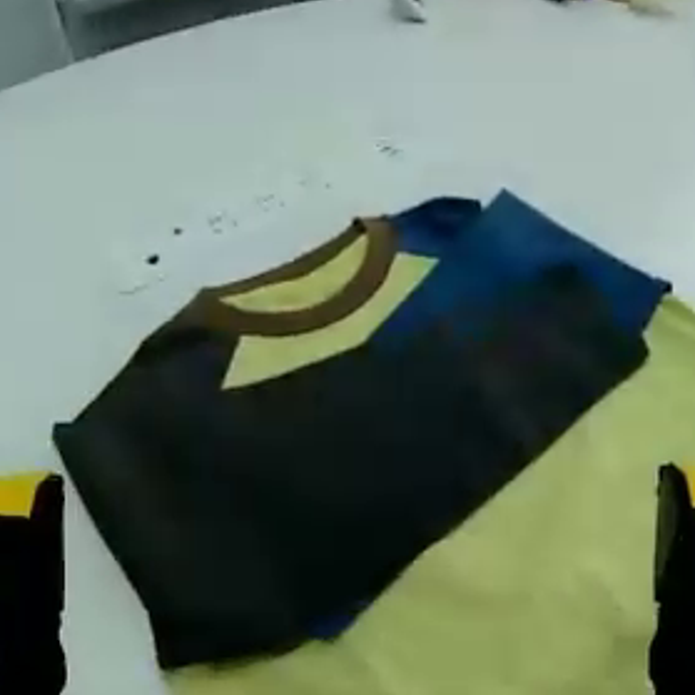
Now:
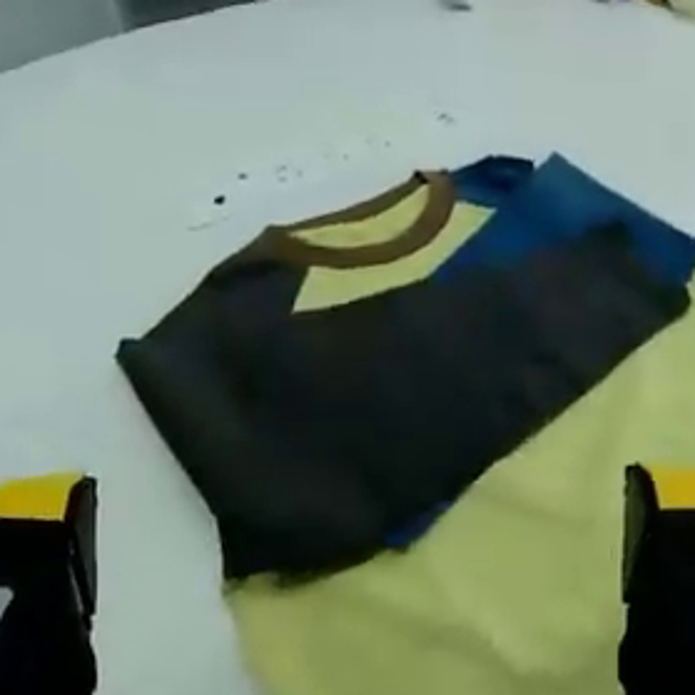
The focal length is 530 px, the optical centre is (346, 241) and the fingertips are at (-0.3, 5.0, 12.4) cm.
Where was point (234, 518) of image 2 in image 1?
[165, 613]
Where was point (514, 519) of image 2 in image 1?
[446, 602]
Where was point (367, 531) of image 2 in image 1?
[296, 623]
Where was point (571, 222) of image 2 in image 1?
[520, 270]
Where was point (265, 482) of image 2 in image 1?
[196, 574]
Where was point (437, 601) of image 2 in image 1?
[368, 688]
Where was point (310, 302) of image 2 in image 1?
[240, 377]
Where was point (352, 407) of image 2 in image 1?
[282, 492]
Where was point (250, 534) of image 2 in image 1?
[182, 627]
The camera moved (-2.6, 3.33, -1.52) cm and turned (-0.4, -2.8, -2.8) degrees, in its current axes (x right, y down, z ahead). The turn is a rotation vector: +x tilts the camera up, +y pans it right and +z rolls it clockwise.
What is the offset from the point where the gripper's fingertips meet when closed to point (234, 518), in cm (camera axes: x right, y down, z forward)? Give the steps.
Match in image 1: (165, 613)
Lens distortion: too large to triangulate
Estimated depth ≈ 18.0 cm
Right of the camera ≈ -4.3 cm
Down from the camera ≈ 10.6 cm
Offset = (right, down, depth) - fingertips = (-4.3, 10.6, 18.0) - (-0.3, 5.0, 12.4) = (-4.0, 5.6, 5.6) cm
Would the fingertips close on that exact spot? no
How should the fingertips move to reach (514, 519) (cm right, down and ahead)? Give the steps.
Match in image 1: (446, 602)
Lens distortion: too large to triangulate
Estimated depth ≈ 18.6 cm
Right of the camera ≈ 6.8 cm
Down from the camera ≈ 11.3 cm
Offset = (right, down, depth) - fingertips = (6.8, 11.3, 18.6) - (-0.3, 5.0, 12.4) = (7.1, 6.3, 6.2) cm
Would the fingertips close on that exact spot? no
